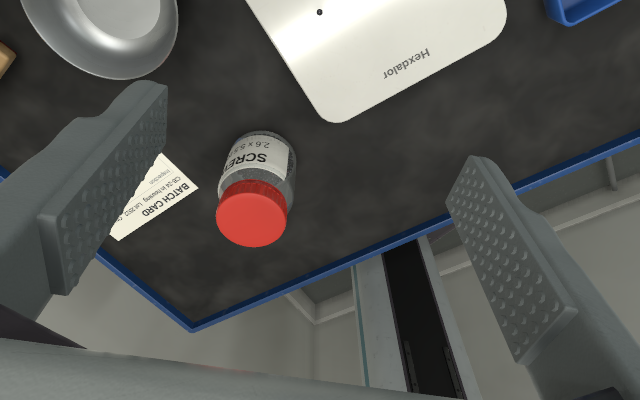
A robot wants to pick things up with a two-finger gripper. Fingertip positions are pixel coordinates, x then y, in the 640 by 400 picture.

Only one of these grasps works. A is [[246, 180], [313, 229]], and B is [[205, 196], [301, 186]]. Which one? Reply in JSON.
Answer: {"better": "B", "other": "finger_hits_object"}

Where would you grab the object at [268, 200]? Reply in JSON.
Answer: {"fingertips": [[209, 189], [300, 207]]}

